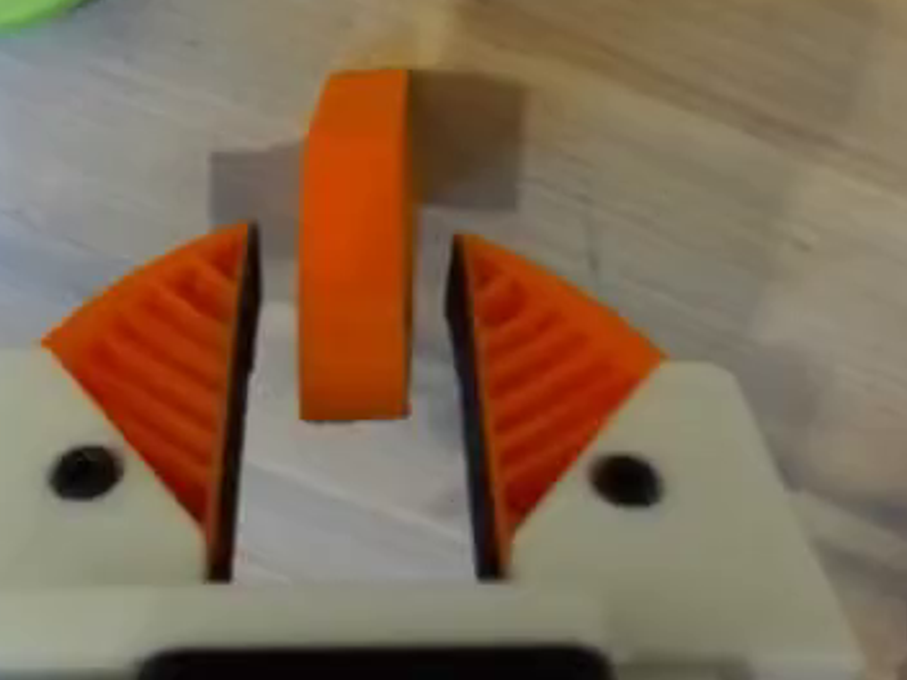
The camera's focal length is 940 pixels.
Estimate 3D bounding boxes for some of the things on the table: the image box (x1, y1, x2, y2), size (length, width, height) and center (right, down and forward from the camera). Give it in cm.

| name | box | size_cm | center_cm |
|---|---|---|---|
| orange block | [299, 70, 415, 422] | [4.8, 2.0, 8.9] | [-1.7, -3.0, 19.3] |

